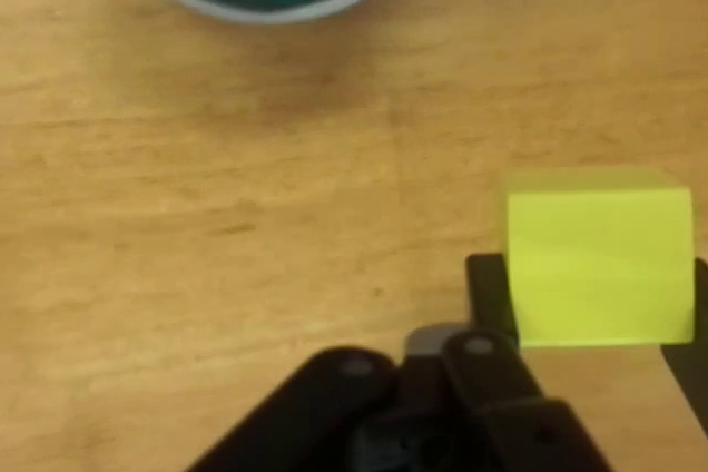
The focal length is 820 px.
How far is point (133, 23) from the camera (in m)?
0.230
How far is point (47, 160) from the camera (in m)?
0.227
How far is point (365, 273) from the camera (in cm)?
25.6
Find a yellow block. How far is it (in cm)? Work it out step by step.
Pixel: (599, 252)
Edges: (507, 258), (694, 254)
Span in pixels = √((694 − 507)² + (258 − 254)²) = 187 px
Actual span ≈ 3.6 cm
Depth = focal length × actual span / span in pixels = 820 × 3.6 / 187 = 15.8 cm
